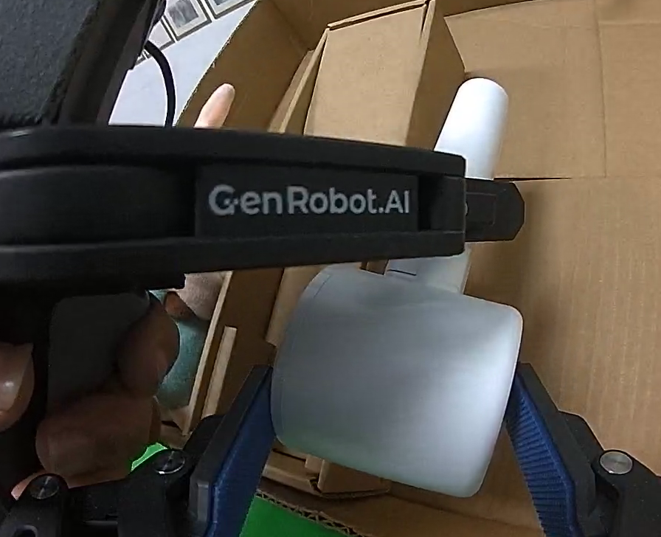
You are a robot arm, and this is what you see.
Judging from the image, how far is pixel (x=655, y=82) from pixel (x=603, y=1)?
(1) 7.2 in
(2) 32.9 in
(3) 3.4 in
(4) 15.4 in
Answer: (3)
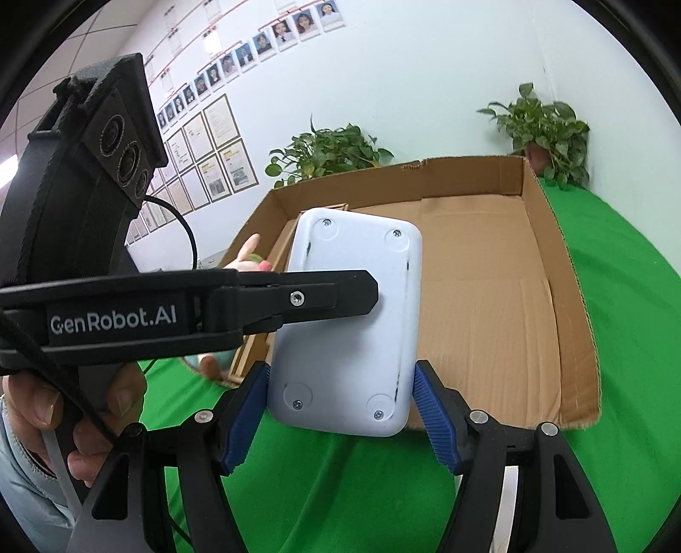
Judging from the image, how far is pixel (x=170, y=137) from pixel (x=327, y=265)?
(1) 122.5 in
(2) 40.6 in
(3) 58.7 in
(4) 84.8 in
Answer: (4)
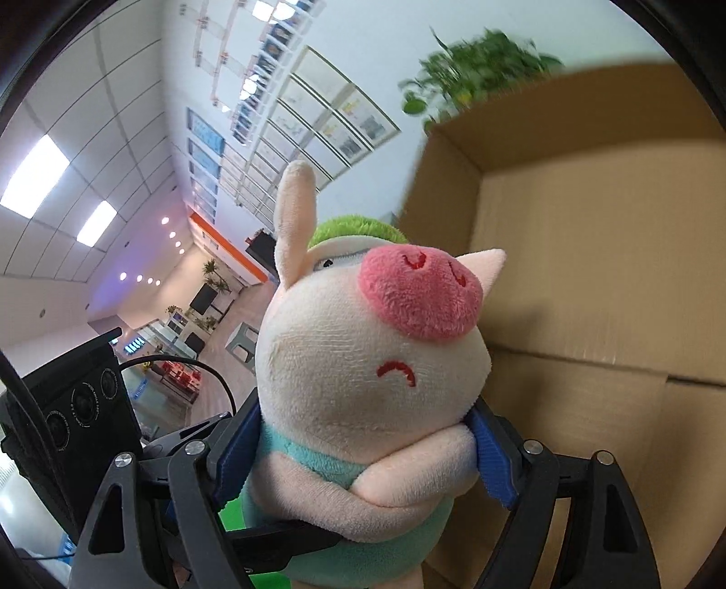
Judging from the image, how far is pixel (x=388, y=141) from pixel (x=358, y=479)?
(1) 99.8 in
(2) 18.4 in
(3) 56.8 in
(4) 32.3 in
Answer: (3)
